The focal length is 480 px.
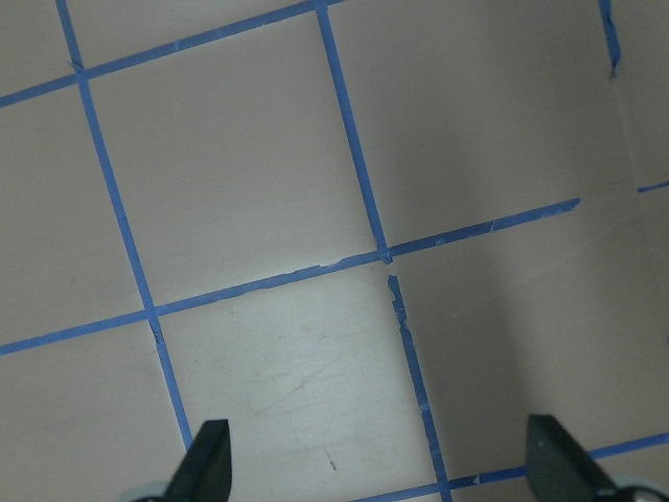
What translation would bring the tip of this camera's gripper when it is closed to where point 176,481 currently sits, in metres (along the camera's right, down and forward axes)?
(-0.050, -0.004, -0.048)

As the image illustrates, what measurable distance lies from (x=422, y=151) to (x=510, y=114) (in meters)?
0.085

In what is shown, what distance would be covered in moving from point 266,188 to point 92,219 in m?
0.175

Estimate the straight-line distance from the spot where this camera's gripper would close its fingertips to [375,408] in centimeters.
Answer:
33.3

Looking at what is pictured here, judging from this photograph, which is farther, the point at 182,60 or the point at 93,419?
the point at 93,419

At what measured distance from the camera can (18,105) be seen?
47.0 centimetres

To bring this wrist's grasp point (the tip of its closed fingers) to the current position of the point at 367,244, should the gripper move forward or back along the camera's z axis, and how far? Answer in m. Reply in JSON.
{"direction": "forward", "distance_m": 0.302}

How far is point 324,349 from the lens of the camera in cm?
47.6

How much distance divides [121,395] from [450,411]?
1.083ft

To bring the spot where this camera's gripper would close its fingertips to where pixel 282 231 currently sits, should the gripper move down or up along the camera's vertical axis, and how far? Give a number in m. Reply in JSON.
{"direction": "up", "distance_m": 0.078}

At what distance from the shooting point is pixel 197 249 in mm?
473

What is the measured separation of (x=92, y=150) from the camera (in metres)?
0.470

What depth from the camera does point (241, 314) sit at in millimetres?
477

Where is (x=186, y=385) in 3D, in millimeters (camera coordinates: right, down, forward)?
(-152, 133, 488)

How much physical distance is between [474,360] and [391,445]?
0.386ft

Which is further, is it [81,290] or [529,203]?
[81,290]

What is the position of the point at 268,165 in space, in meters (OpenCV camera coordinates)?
(-0.066, -0.083, 0.461)

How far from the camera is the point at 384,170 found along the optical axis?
17.91 inches

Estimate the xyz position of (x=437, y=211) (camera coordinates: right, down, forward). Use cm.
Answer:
(9.4, -3.9, 45.6)

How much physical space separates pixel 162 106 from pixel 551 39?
36.3cm

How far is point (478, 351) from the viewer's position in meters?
0.466

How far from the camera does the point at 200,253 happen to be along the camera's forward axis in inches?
18.64

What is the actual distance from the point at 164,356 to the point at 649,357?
47.0 cm

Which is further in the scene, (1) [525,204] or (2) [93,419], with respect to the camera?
(2) [93,419]

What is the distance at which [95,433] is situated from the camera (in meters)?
0.499
